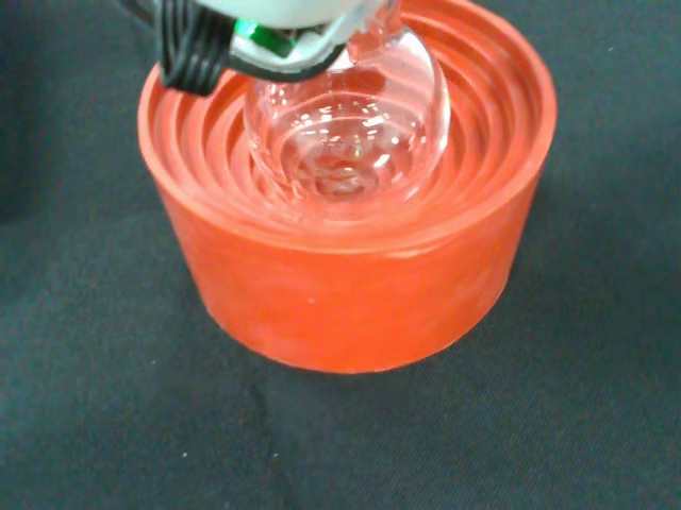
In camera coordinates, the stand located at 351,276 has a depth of 13 centimetres.
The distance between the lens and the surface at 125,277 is 18 centimetres.
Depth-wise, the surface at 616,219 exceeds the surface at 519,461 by 4 centimetres.
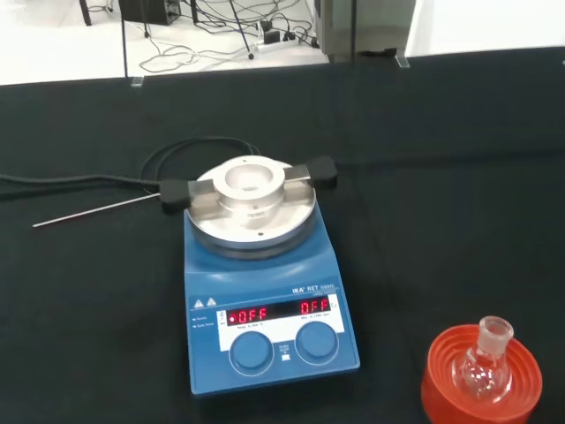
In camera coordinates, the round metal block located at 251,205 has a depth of 55 centimetres.
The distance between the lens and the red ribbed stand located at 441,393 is 45 centimetres.
